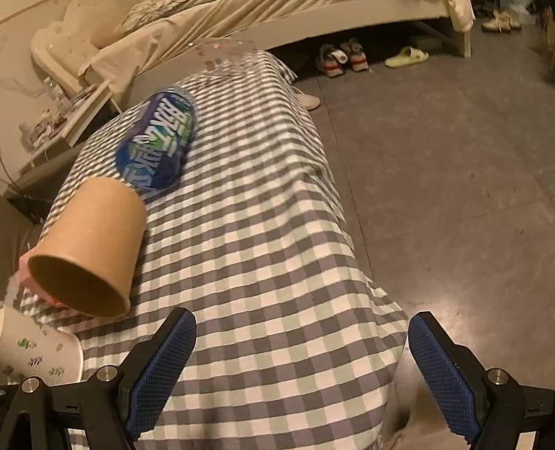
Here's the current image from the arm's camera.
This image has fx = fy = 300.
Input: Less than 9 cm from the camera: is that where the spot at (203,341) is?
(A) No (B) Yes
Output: (A) No
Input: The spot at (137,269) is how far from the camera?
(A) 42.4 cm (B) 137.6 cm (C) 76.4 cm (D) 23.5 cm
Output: (D) 23.5 cm
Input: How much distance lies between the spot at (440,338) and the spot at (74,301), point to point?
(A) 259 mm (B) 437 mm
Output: (A) 259 mm
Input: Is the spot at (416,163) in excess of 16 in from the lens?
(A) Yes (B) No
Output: (A) Yes
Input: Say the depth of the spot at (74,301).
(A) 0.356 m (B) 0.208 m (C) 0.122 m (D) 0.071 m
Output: (B) 0.208 m
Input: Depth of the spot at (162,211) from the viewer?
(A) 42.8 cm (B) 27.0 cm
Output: (B) 27.0 cm
